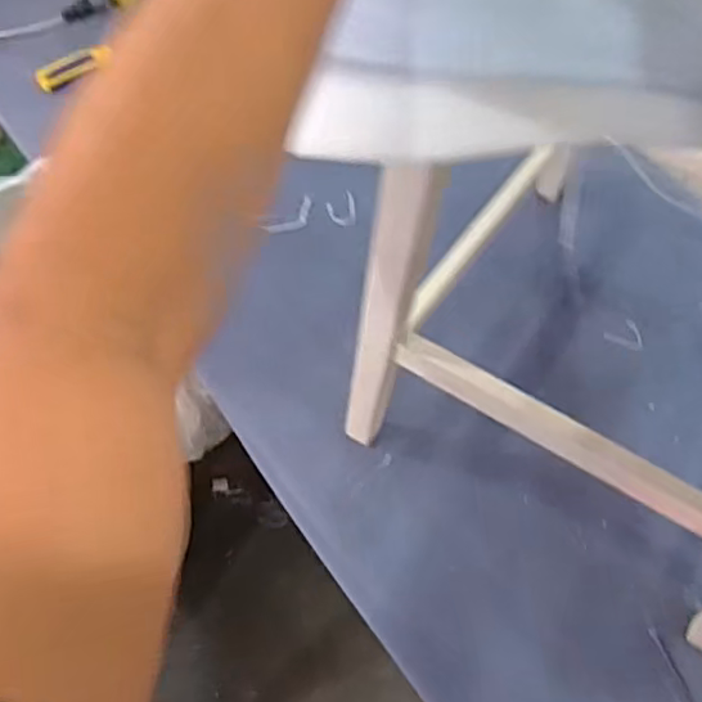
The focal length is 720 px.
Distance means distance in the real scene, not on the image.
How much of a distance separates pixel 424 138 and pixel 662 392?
62.9cm

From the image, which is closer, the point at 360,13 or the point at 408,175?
the point at 360,13

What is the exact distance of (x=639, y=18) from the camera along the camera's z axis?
13.96 inches

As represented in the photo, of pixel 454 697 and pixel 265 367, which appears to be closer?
pixel 454 697

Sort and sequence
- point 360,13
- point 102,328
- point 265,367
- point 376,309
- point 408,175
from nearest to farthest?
point 102,328 → point 360,13 → point 408,175 → point 376,309 → point 265,367

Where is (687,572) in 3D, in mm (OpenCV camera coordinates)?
(365, 244, 770)

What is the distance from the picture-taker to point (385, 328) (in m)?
0.660

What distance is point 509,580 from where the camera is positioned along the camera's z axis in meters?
0.778

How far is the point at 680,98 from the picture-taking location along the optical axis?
38.1 centimetres

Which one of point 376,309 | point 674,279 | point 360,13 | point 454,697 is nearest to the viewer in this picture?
point 360,13

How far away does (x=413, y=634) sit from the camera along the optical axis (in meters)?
0.749

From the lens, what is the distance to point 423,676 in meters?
0.730

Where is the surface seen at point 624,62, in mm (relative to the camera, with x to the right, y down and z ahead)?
(133, -137, 373)

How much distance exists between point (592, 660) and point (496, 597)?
0.377ft

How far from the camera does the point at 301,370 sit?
2.976 feet

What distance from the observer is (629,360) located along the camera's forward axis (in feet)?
3.026

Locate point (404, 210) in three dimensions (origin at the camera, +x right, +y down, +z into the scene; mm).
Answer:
(39, -101, 551)

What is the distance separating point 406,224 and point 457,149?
0.156 meters

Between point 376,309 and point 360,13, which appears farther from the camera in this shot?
point 376,309

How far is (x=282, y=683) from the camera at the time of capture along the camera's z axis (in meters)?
1.367

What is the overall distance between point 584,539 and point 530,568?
6.9 cm

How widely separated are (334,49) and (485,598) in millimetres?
602

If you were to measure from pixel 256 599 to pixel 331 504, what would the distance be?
28.34 inches
